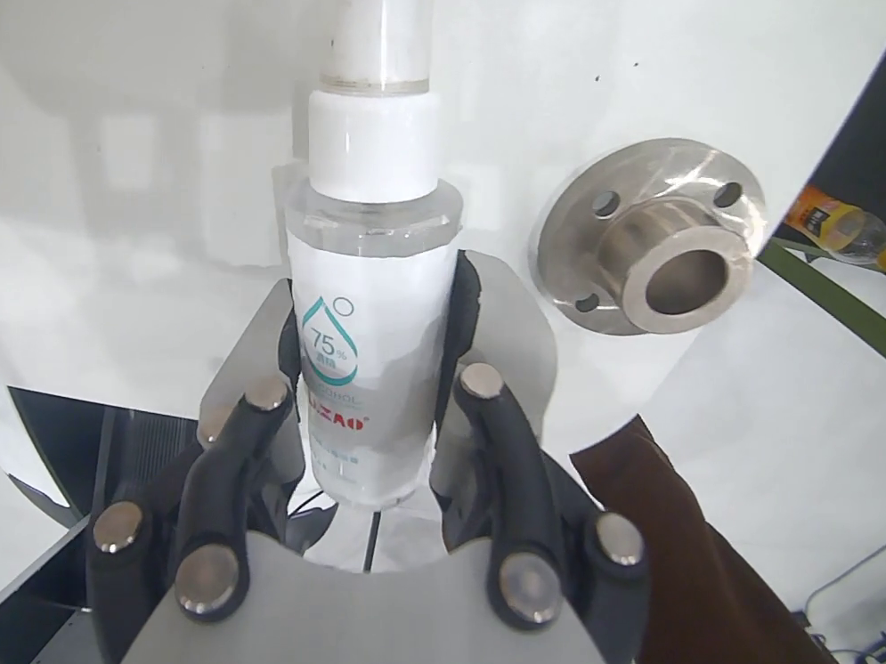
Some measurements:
the small spray bottle range from camera = 9cm
width of the metal flange = 6cm
distance between the metal flange at (651, 249) and the small spray bottle at (372, 191) = 6cm
